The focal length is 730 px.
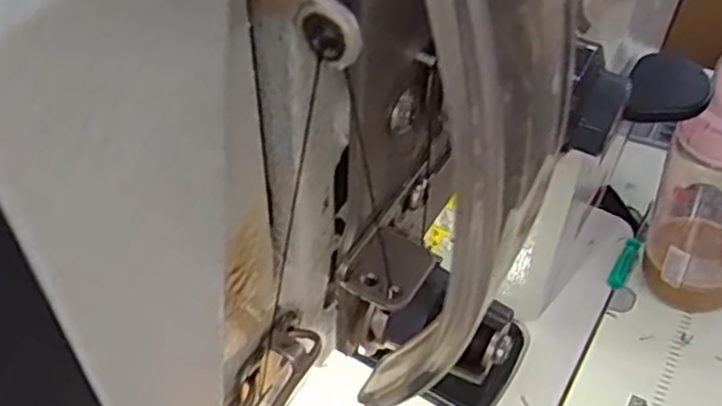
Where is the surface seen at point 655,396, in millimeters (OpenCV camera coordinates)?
(192, 126, 476)

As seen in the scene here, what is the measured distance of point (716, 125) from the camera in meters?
0.422

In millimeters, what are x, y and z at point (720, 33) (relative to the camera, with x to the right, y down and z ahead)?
(591, -279, 1195)

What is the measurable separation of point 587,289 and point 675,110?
0.677 ft

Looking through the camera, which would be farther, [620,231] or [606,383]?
[620,231]

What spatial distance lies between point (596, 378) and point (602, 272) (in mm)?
93

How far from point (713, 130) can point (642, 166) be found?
0.188 meters

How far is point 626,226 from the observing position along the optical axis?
58.3cm

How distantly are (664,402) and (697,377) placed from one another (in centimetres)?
3.2

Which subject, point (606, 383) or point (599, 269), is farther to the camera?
point (599, 269)

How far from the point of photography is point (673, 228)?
539 millimetres

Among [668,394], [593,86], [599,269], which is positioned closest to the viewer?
[593,86]

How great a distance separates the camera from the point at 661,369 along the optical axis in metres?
0.490

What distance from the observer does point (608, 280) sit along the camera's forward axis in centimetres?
54.3

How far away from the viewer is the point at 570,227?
590mm

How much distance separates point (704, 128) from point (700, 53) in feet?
2.943

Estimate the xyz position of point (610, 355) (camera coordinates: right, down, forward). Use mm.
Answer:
(171, 104, 500)

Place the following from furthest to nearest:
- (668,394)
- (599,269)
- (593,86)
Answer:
(599,269) > (668,394) > (593,86)

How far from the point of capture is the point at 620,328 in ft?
1.687

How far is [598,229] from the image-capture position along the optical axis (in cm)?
58.1

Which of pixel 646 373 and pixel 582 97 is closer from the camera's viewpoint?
pixel 582 97

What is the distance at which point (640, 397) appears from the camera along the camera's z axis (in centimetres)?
47.7
